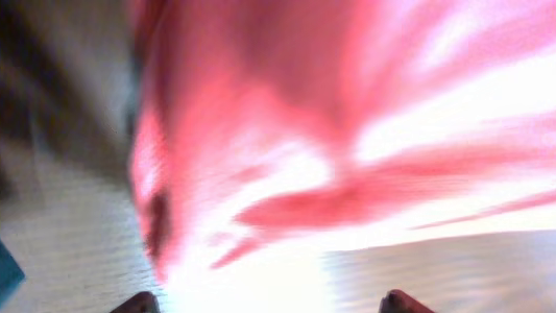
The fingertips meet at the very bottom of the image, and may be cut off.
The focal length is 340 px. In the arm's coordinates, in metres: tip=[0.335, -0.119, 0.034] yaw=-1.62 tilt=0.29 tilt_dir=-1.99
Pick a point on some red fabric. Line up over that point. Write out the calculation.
Red fabric: pixel (359, 123)
Spot straight below the gripper: (241, 228)
Offset right in the image ≈ 0.042 m
Offset up in the image ≈ 0.037 m
Image right, in the arm's axes = (cos(yaw), sin(yaw)) = (cos(-1.62), sin(-1.62)) = (-0.049, -0.999)
Image up, in the arm's axes = (-sin(yaw), cos(yaw)) = (0.999, -0.049)
Move = offset right × image right + offset up × image up = 0.042 × (-0.049, -0.999) + 0.037 × (0.999, -0.049) = (0.035, -0.044) m
New position = tip + move = (0.335, -0.119) + (0.035, -0.044) = (0.370, -0.163) m
Distance to move = √(0.035² + (-0.044)²) = 0.056 m
Lined up before the move (within 0.02 m)? 0.056 ≥ 0.02, so no
